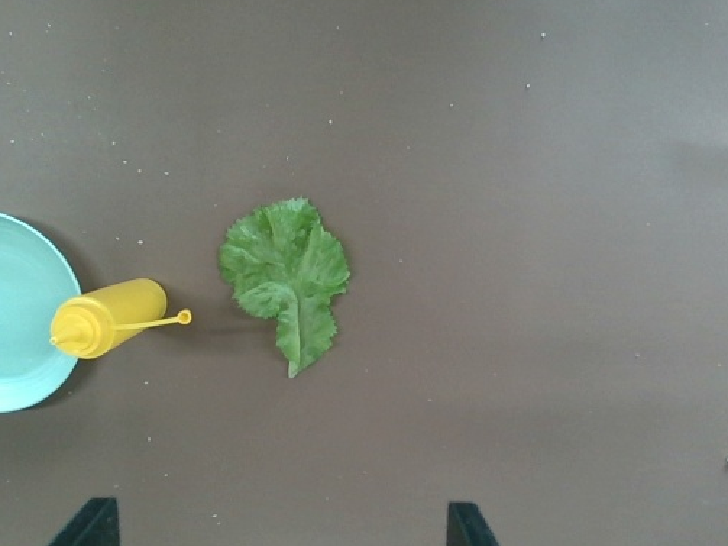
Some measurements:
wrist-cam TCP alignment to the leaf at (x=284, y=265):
left 2 centimeters, up 6 centimeters
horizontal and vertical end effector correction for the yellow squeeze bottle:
left 15 centimeters, up 2 centimeters
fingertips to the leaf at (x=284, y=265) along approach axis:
38 centimeters
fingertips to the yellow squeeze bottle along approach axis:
25 centimeters
